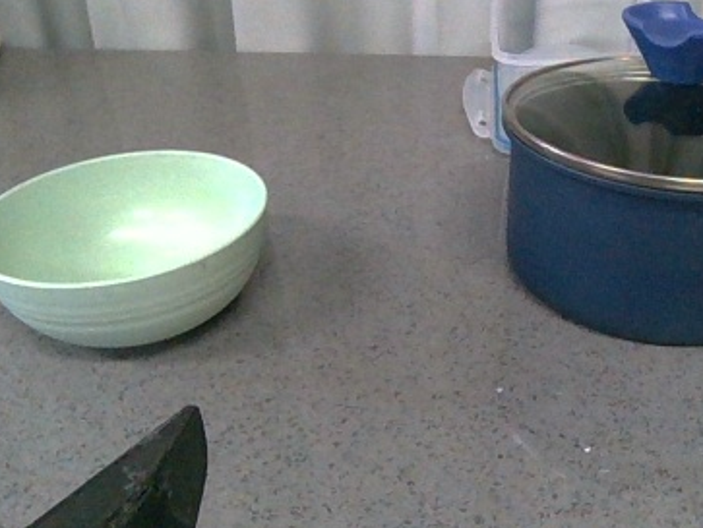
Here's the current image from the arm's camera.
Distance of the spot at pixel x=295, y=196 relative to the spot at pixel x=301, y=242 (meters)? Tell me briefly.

The straight-line distance between the spot at pixel x=301, y=242 and the spot at pixel x=295, y=196 is 0.064m.

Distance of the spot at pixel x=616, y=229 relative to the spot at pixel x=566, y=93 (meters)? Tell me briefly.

The straight-line distance between the spot at pixel x=566, y=93 and the spot at pixel x=616, y=229 is 0.103m.

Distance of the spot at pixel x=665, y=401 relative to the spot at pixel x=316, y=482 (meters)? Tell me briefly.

The straight-line distance between the spot at pixel x=316, y=482 and the spot at pixel x=665, y=401 is 0.152m.

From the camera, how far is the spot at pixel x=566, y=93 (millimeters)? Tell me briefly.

The distance between the lens and the spot at pixel x=566, y=93 is 399mm.

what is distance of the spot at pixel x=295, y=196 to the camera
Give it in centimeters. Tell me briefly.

Along the camera's viewing axis, the spot at pixel x=295, y=196 is 51.6cm out.

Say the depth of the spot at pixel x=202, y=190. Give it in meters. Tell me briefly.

In this image, the depth of the spot at pixel x=202, y=190 is roughly 0.437m.

